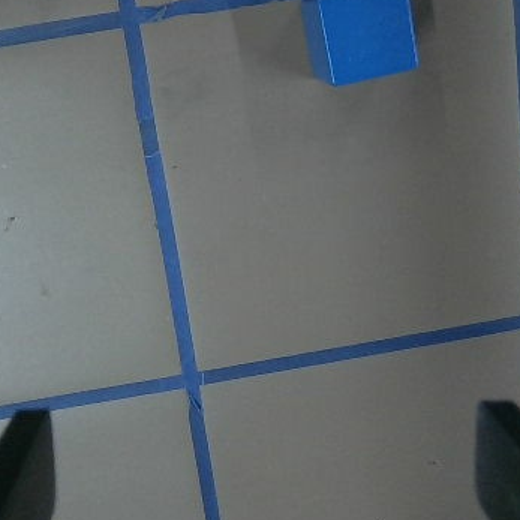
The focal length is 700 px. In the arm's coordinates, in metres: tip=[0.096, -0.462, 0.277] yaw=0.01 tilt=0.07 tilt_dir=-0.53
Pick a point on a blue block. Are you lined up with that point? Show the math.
Blue block: at (360, 30)
Where the gripper would land: (203, 196)
Gap right in the image ≈ 0.085 m
Gap up in the image ≈ 0.098 m
Image right, in the arm's axes = (cos(yaw), sin(yaw)) = (cos(0.01), sin(0.01)) = (1.000, 0.010)
Image up, in the arm's axes = (-sin(yaw), cos(yaw)) = (-0.010, 1.000)
Move = gap right · image right + gap up · image up = 0.085 · (1.000, 0.010) + 0.098 · (-0.010, 1.000) = (0.084, 0.099) m
Goal = tip + move = (0.096, -0.462) + (0.084, 0.099) = (0.180, -0.363) m
Distance to move = √(0.084² + 0.099²) = 0.130 m
Lined up (within 0.02 m)? 0.130 ≥ 0.02, so no
